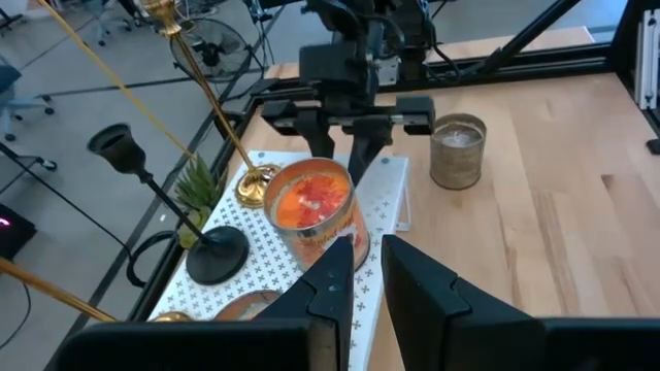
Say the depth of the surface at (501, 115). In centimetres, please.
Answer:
About 59.2cm
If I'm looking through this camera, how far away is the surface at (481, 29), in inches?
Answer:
About 89.2in
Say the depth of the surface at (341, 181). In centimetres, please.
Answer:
About 27.3cm
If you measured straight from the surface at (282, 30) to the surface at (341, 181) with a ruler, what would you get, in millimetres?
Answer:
About 3101mm
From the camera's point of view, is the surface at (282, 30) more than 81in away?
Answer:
Yes
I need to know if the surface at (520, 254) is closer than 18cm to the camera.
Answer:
No
